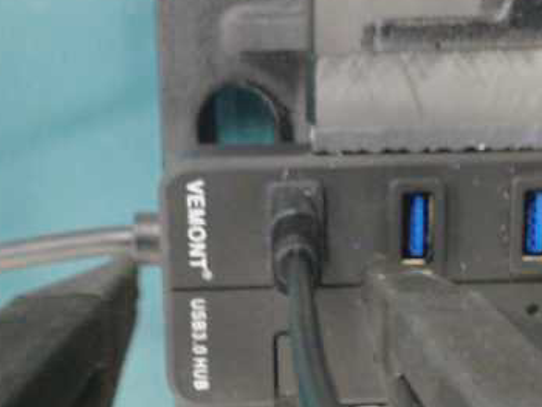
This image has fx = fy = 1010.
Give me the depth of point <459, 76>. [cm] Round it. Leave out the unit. 17
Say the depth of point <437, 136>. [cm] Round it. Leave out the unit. 17
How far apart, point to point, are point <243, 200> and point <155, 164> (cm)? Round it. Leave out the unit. 6
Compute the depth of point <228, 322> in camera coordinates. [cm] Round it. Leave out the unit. 18
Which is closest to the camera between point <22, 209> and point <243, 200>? point <243, 200>
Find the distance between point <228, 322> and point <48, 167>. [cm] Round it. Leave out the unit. 7
